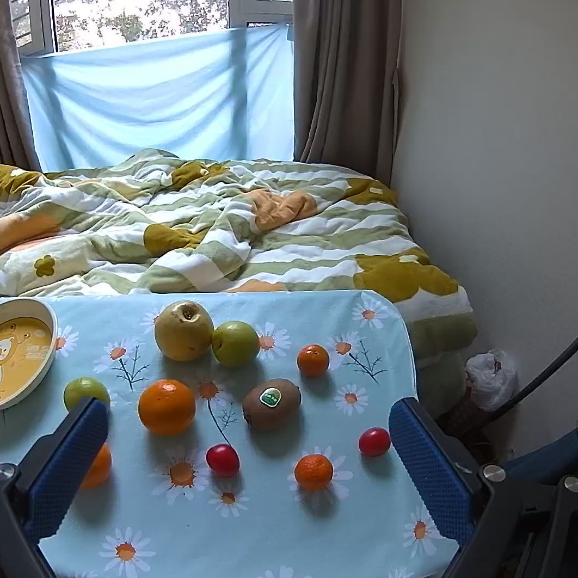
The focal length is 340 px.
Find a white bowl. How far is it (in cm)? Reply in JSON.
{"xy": [7, 311], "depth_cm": 42.9}
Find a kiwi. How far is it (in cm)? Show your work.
Position in the image: (271, 405)
Endpoints: (247, 422), (295, 385)
Size in the image = √((295 − 247)² + (422 − 385)²) = 61 px
Actual size ≈ 6.2 cm
Distance = focal length × actual size / size in the image = 340 × 6.2 / 61 = 34.6 cm
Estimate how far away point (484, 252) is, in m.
0.73
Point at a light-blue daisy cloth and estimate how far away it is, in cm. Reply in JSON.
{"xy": [165, 533], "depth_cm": 25.4}
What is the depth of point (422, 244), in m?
1.08
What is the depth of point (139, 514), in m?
0.27
